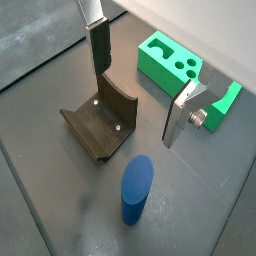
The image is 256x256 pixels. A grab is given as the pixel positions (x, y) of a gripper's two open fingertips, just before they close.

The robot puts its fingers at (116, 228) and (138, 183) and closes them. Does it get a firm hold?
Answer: No

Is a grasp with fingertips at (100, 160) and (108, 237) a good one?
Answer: No

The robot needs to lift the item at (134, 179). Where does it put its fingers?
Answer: [[117, 176], [154, 202]]

